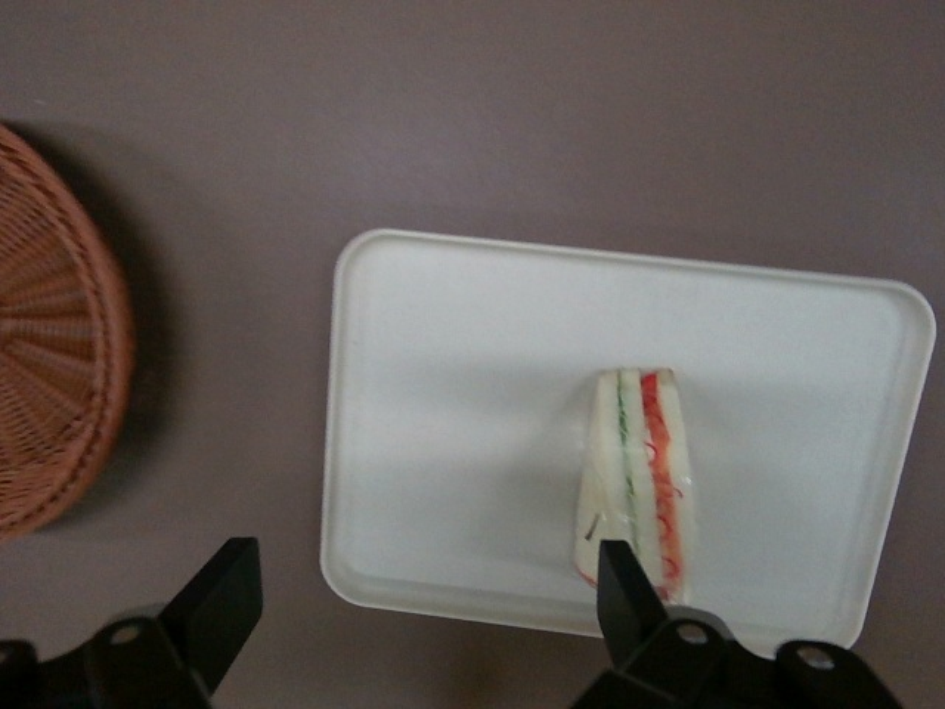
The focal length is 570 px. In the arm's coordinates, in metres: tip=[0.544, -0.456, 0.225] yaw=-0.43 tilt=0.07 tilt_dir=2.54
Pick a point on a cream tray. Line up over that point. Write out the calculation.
Cream tray: pixel (443, 383)
Where the gripper would land: (480, 389)
Gap right in the picture ≈ -0.025 m
Gap up in the picture ≈ 0.004 m
Picture right, in the arm's axes = (cos(yaw), sin(yaw)) = (cos(-0.43), sin(-0.43)) = (0.909, -0.417)
Picture up, in the arm's axes = (-sin(yaw), cos(yaw)) = (0.417, 0.909)
Move = gap right * picture right + gap up * picture up = -0.025 * (0.909, -0.417) + 0.004 * (0.417, 0.909) = (-0.021, 0.014) m
Goal = tip + move = (0.544, -0.456) + (-0.021, 0.014) = (0.523, -0.442) m
Distance to move = sqrt((-0.021)^2 + 0.014^2) = 0.025 m
Lined up to begin with (within 0.02 m)? 0.025 >= 0.02, so no
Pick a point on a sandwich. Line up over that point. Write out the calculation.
Sandwich: pixel (640, 479)
Where the gripper would land: (480, 389)
Gap right in the picture ≈ 0.095 m
Gap up in the picture ≈ -0.041 m
Picture right, in the arm's axes = (cos(yaw), sin(yaw)) = (cos(-0.43), sin(-0.43)) = (0.909, -0.417)
Picture up, in the arm's axes = (-sin(yaw), cos(yaw)) = (0.417, 0.909)
Move = gap right * picture right + gap up * picture up = 0.095 * (0.909, -0.417) + (-0.041) * (0.417, 0.909) = (0.069, -0.077) m
Goal = tip + move = (0.544, -0.456) + (0.069, -0.077) = (0.613, -0.533) m
Distance to move = sqrt(0.069^2 + (-0.077)^2) = 0.103 m
Lined up to begin with (within 0.02 m)? 0.103 >= 0.02, so no
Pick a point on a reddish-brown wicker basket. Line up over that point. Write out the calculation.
Reddish-brown wicker basket: pixel (46, 383)
Where the gripper would land: (480, 389)
Gap right in the picture ≈ -0.298 m
Gap up in the picture ≈ 0.005 m
Picture right, in the arm's axes = (cos(yaw), sin(yaw)) = (cos(-0.43), sin(-0.43)) = (0.909, -0.417)
Picture up, in the arm's axes = (-sin(yaw), cos(yaw)) = (0.417, 0.909)
Move = gap right * picture right + gap up * picture up = -0.298 * (0.909, -0.417) + 0.005 * (0.417, 0.909) = (-0.269, 0.129) m
Goal = tip + move = (0.544, -0.456) + (-0.269, 0.129) = (0.275, -0.327) m
Distance to move = sqrt((-0.269)^2 + 0.129^2) = 0.298 m
Lined up to begin with (within 0.02 m)? 0.298 >= 0.02, so no
